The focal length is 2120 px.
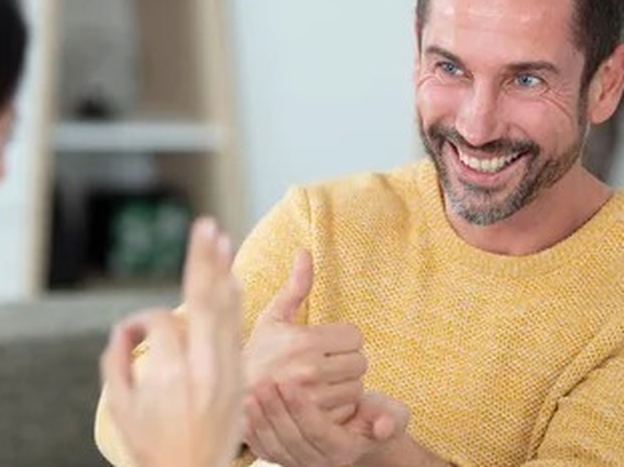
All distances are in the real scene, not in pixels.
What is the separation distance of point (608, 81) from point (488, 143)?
14 cm

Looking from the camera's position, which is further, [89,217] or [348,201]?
[89,217]

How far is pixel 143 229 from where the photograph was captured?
466 centimetres

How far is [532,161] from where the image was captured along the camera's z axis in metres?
1.77

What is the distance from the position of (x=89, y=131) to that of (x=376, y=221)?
2.75m

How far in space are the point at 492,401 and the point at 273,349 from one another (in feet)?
0.91

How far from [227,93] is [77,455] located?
177 centimetres

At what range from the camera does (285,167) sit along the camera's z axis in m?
4.63

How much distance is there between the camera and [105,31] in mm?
4891

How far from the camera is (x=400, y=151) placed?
4693mm

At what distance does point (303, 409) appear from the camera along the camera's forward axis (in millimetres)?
1535

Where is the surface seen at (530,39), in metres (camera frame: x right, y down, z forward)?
(0.18, -0.16, 1.73)

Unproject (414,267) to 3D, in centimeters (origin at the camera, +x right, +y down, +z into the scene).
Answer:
(9, 3, 182)

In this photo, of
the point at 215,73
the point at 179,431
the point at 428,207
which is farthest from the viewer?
the point at 215,73

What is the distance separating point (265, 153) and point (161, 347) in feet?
11.2

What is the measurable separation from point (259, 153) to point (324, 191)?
8.99 feet

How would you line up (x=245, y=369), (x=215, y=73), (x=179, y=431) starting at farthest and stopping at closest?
(x=215, y=73)
(x=245, y=369)
(x=179, y=431)

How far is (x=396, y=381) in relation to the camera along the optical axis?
179cm

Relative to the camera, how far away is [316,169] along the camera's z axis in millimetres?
4652

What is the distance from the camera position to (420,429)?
70.2 inches

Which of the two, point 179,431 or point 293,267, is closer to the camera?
point 179,431

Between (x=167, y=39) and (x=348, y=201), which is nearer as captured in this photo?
(x=348, y=201)

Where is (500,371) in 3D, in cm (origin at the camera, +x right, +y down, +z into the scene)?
(16, 12, 178)
